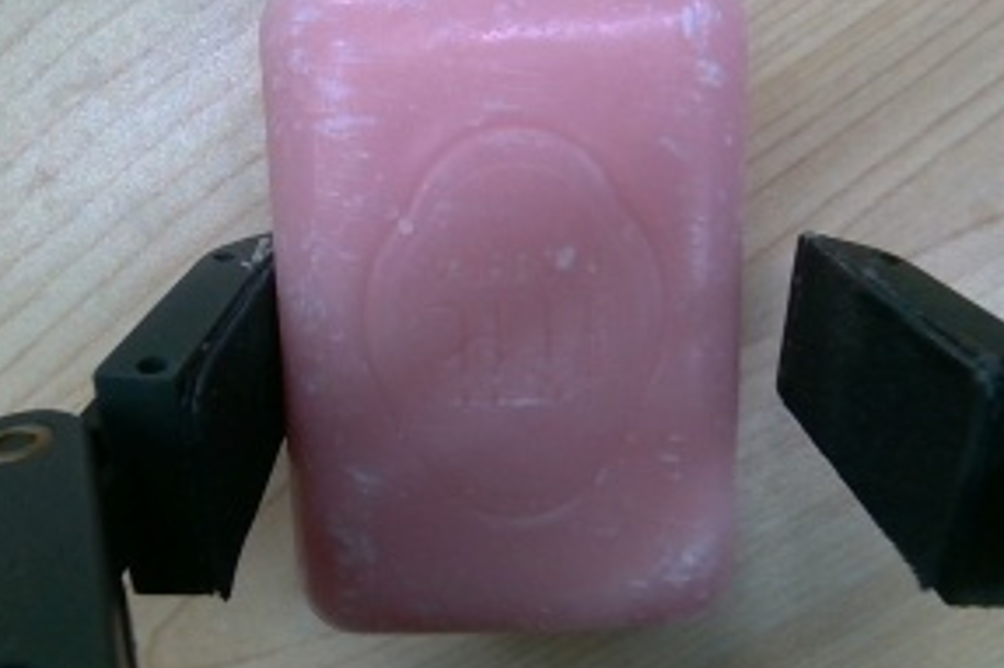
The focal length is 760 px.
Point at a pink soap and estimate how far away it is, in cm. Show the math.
Position in the image: (505, 96)
Endpoints: (281, 295), (736, 295)
Span in pixels = 736 - 281 = 455 px
Physical span ~ 4.5 cm
Depth = focal length * physical span / span in pixels = 760 * 4.5 / 455 = 7.5 cm
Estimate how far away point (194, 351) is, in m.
0.066
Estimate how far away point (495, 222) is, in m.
0.070
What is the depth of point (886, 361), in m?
0.075
